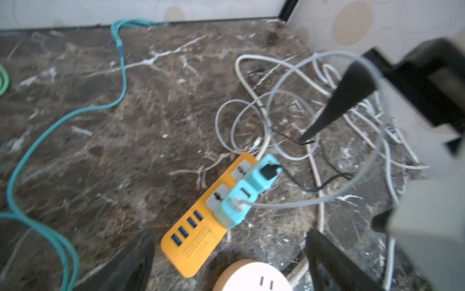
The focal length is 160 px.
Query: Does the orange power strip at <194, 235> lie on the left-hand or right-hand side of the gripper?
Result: left
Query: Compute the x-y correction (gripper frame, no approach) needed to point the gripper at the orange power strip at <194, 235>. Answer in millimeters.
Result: left 38 mm and down 77 mm
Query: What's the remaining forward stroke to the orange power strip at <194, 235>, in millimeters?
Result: about 59 mm
